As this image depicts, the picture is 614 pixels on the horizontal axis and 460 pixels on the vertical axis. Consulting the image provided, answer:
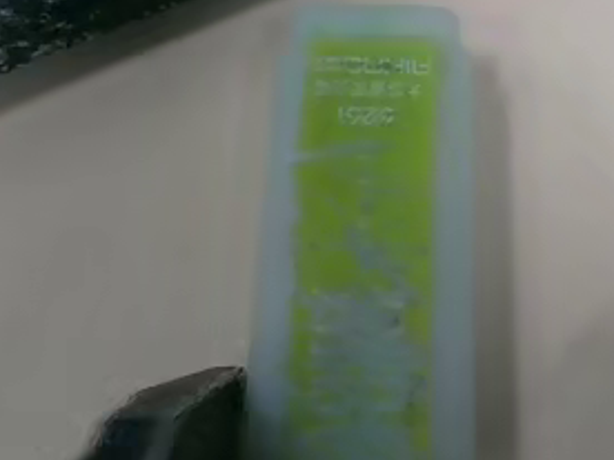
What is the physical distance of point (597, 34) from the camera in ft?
0.424

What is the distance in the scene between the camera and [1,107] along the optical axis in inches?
5.17

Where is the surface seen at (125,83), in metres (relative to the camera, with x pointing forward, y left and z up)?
(0.131, 0.025, 0.021)

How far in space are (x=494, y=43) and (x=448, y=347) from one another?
5.4cm

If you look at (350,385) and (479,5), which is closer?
(350,385)

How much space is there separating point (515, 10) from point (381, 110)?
0.036 metres

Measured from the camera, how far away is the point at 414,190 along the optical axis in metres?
0.105

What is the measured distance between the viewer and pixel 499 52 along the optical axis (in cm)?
12.9

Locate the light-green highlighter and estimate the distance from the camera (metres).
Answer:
(365,347), 0.096 metres

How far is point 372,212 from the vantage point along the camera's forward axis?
0.104m

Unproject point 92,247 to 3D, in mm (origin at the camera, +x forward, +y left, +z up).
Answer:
(120, 28, -3)

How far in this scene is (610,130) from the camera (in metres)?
0.122

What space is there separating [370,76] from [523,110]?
0.026 m

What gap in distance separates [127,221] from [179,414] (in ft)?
0.157

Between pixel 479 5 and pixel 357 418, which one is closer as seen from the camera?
pixel 357 418

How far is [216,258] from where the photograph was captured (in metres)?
0.118

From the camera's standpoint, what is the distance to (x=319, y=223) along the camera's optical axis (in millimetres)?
104
